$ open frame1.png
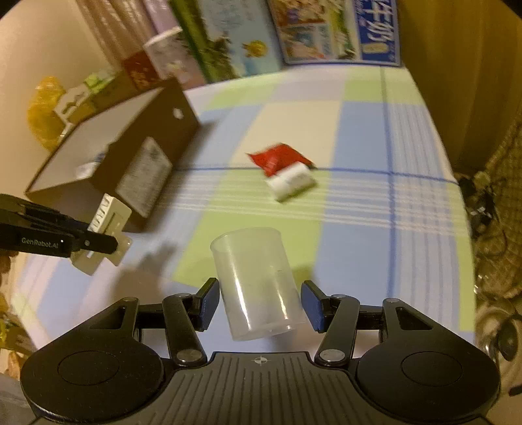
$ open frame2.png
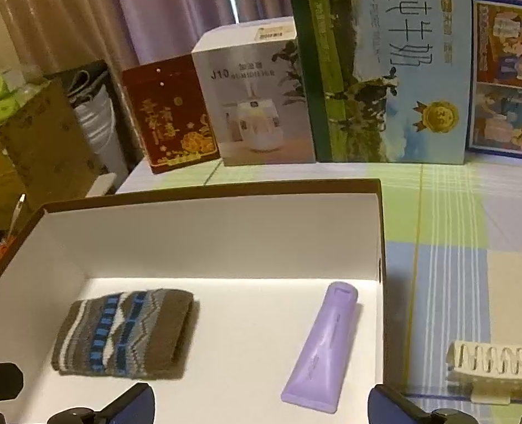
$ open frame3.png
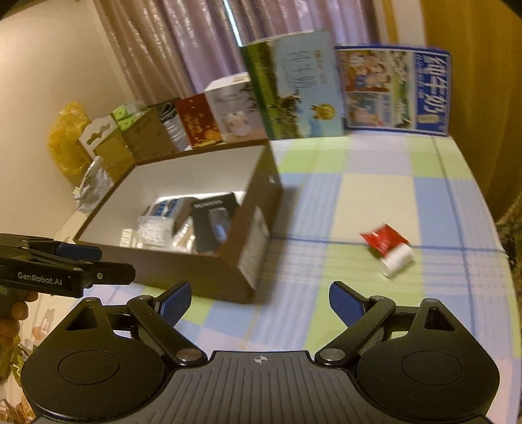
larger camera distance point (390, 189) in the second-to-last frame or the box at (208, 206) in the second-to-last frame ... point (390, 189) in the second-to-last frame
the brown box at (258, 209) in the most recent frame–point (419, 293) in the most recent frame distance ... 25.4 cm
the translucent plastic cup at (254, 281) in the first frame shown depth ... 13.7 cm
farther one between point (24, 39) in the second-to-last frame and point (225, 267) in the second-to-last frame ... point (24, 39) in the second-to-last frame
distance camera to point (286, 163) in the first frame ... 28.2 cm
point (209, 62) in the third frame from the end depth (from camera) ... 50.0 cm
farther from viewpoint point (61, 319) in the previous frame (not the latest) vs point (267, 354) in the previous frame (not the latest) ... point (61, 319) in the previous frame (not the latest)
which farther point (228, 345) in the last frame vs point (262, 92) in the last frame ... point (262, 92) in the last frame
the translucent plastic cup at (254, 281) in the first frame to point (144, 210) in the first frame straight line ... 24.2 cm
